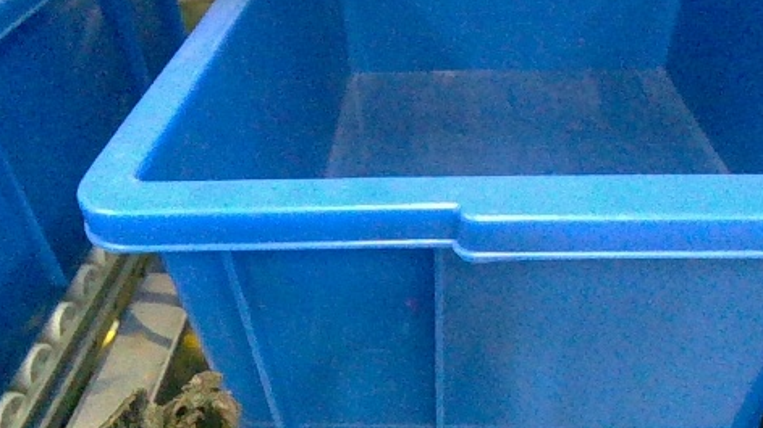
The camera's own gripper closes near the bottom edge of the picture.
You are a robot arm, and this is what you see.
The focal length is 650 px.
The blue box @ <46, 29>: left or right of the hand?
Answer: Left for the blue box @ <46, 29>.
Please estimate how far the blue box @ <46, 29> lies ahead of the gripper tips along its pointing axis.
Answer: Approx. 34.3cm.
